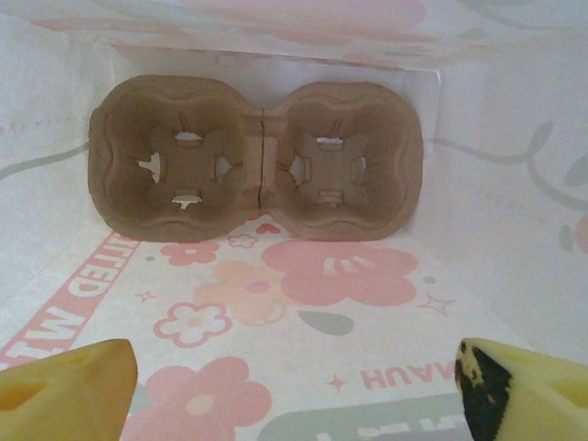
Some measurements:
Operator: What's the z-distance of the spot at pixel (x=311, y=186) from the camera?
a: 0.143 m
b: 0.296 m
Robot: b
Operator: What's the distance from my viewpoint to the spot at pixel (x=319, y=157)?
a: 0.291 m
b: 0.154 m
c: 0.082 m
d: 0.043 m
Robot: a
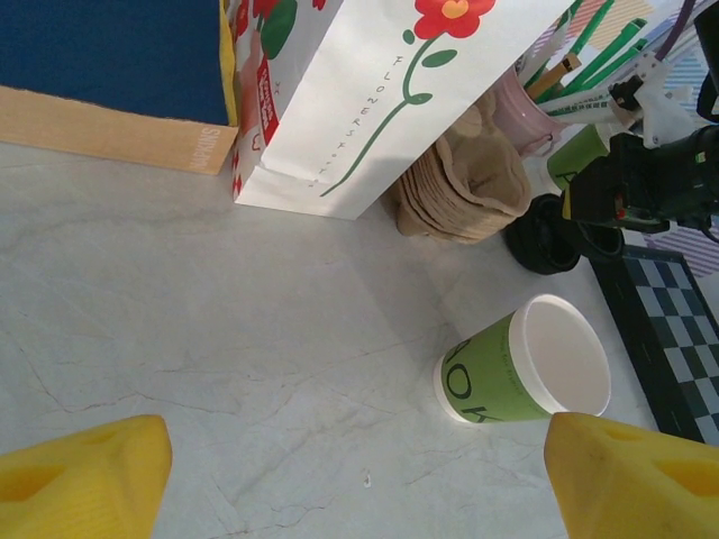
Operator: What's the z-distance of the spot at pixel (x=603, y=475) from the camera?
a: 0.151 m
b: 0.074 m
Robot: b
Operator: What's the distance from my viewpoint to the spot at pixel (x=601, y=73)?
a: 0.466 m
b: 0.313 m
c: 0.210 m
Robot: a
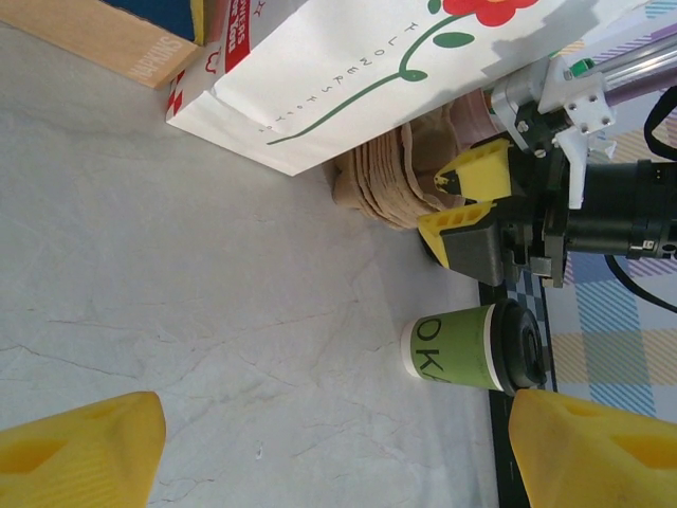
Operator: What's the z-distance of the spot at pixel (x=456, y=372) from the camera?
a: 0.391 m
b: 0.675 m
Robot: a
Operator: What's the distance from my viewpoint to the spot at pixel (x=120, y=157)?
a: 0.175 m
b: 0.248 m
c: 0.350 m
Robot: b
